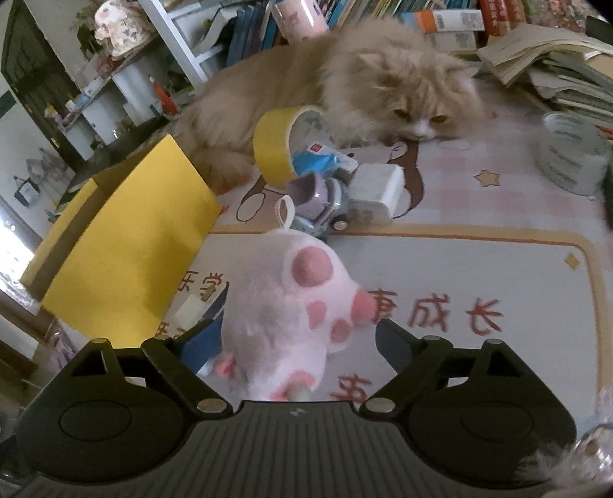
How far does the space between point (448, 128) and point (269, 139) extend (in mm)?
189

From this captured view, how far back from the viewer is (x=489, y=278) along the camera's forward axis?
0.539 feet

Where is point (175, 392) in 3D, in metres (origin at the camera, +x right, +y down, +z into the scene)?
(-0.030, 0.034, 0.060)

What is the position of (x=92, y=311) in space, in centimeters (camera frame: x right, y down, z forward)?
(-17.3, 4.9, 19.6)

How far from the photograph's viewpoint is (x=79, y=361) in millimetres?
62

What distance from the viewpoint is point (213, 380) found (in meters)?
0.183

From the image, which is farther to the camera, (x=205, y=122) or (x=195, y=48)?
(x=195, y=48)

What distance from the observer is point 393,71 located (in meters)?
0.231

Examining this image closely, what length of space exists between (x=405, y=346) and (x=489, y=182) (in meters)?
0.201

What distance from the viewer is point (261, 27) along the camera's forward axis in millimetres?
484

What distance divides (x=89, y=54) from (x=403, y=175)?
1487 mm

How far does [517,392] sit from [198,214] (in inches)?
12.59

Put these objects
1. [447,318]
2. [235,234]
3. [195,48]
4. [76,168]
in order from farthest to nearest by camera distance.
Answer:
[76,168]
[195,48]
[235,234]
[447,318]

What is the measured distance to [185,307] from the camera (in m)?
0.224

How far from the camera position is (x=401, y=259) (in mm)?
204

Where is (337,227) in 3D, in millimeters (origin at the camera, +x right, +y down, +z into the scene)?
(32, -21, 217)

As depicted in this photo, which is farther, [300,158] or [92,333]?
[300,158]

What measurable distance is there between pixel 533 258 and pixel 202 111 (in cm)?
45.0

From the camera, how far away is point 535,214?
0.563 ft

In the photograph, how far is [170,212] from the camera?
0.904 feet

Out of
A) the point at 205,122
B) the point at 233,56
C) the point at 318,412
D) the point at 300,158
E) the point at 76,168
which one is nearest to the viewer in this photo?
the point at 318,412

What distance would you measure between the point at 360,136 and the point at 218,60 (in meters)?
0.536

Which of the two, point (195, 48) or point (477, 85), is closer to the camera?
point (477, 85)
